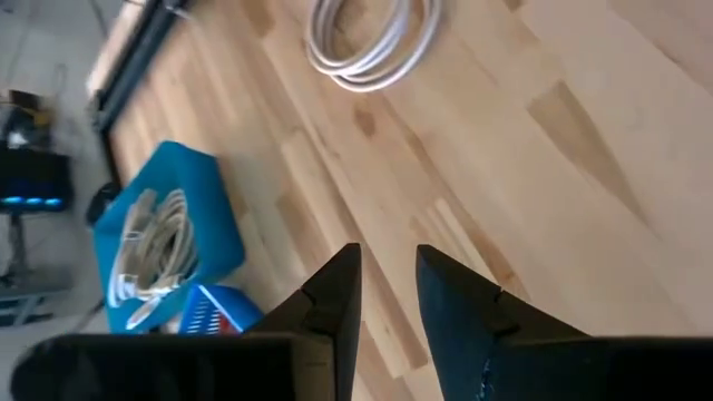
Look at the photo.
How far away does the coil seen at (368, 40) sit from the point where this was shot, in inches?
About 14.5 in.
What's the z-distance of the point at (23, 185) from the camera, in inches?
About 105.8 in.
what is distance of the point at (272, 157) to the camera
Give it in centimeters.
About 43.6 cm.
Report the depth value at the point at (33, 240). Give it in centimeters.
About 295.2 cm.
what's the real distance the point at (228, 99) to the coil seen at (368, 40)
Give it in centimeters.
About 22.7 cm.
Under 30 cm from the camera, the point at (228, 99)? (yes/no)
No.
